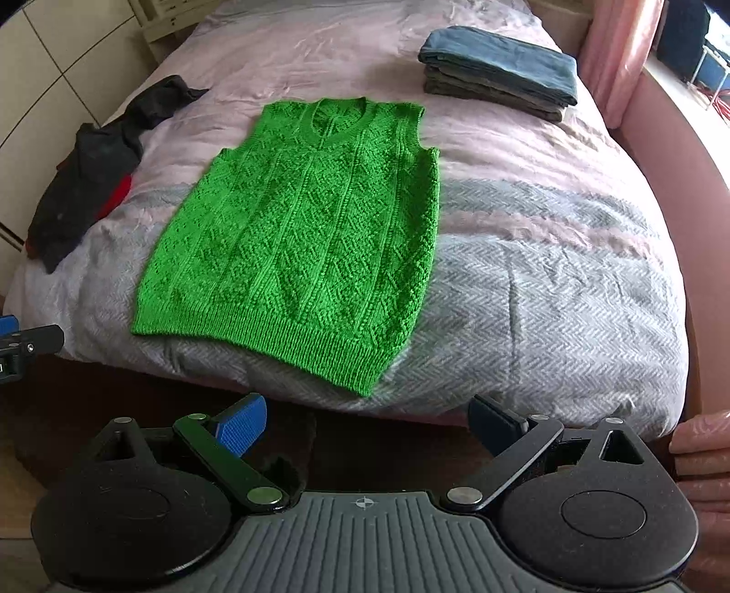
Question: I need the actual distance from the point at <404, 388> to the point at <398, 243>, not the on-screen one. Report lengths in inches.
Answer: 7.3 in.

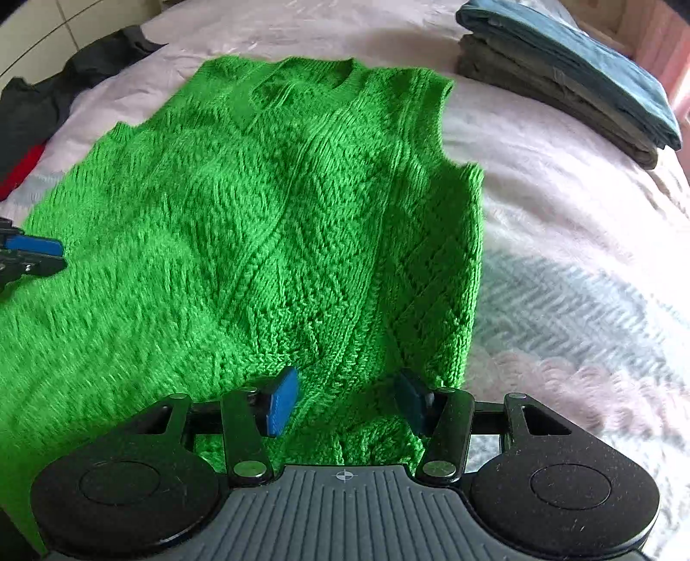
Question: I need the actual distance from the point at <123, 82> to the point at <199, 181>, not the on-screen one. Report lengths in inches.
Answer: 16.4 in.

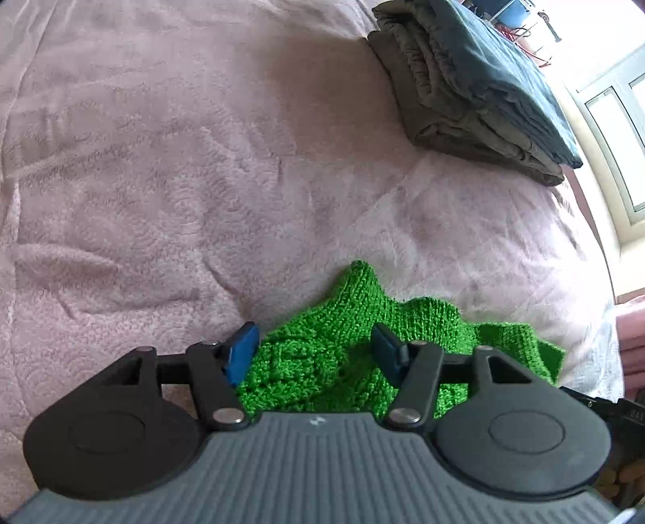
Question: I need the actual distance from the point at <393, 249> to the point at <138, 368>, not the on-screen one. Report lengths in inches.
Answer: 6.0 in.

